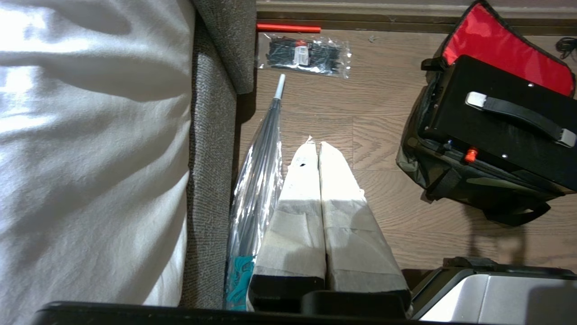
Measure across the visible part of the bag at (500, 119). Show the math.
True span ≈ 42.2 cm
Edges: (477, 208), (523, 37)
Span in pixels = sqrt((523 - 477)^2 + (208 - 37)^2) = 177 px
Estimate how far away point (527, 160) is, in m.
0.521
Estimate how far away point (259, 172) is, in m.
0.635
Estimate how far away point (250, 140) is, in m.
0.704
